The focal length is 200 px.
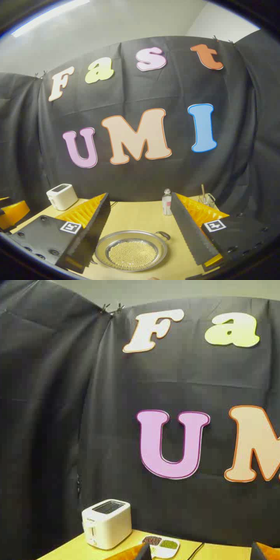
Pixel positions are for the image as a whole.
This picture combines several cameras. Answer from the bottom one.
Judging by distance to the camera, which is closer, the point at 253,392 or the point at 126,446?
the point at 253,392

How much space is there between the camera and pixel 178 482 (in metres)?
0.72

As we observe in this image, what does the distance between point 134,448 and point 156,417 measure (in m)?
0.18

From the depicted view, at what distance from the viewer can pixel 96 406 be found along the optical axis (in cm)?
98.3

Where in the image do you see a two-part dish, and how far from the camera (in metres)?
(160, 546), 0.618 metres

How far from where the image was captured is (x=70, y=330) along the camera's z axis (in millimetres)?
908

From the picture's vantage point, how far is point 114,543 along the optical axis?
2.053ft

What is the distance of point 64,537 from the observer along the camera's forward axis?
34.34 inches

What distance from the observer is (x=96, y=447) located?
3.102 feet

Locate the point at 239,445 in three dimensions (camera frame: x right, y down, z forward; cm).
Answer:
(33.1, 9.3, 60.3)

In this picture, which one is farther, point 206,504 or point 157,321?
point 157,321

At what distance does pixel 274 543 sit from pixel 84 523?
76.0 centimetres

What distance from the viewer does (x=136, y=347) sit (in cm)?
91.6

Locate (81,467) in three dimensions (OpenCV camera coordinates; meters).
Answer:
(-0.312, 0.255, 0.981)

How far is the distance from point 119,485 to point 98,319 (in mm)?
1032

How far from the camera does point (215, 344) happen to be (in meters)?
0.71

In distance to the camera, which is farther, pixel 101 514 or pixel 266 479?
pixel 101 514

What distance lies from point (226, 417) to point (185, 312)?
2.034 feet

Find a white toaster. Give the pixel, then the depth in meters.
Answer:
[106,523], 0.616 meters
